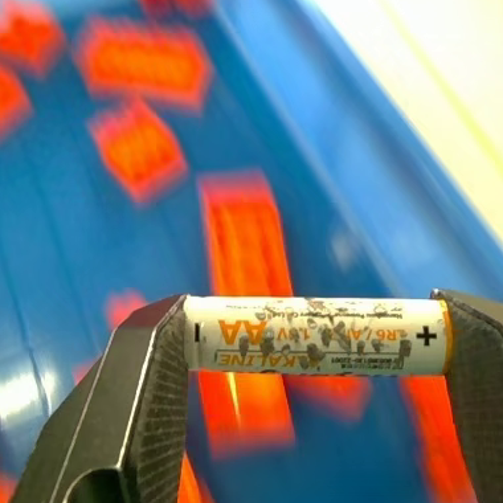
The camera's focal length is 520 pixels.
The battery length?
=> about 4.6 cm
How far into the scene is the battery, counting from the camera?
=> about 9.2 cm
gripper aperture needed for the battery?
=> about 1.4 cm
